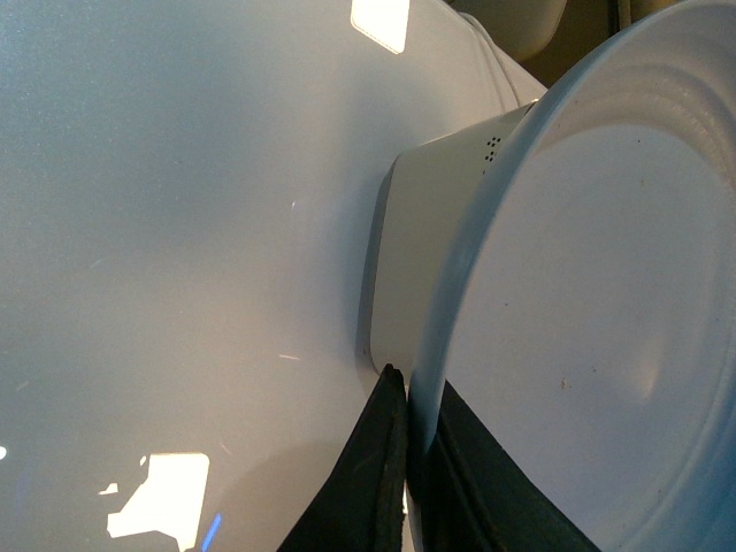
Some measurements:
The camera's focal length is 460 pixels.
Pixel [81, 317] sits 30.4 centimeters from the camera.
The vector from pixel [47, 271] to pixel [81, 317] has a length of 3.6 centimeters.
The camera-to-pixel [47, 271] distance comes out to 29.3 centimeters.
